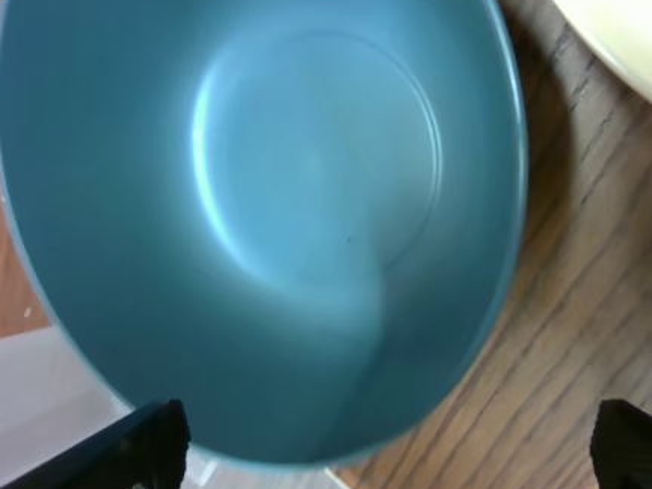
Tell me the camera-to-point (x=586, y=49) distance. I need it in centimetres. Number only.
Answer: 13.4
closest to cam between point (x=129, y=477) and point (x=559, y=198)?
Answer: point (x=129, y=477)
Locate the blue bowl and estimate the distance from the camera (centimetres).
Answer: (x=281, y=206), 19.7 centimetres
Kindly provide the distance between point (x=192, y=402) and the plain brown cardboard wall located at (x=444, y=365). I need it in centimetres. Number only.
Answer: No plain brown cardboard wall visible
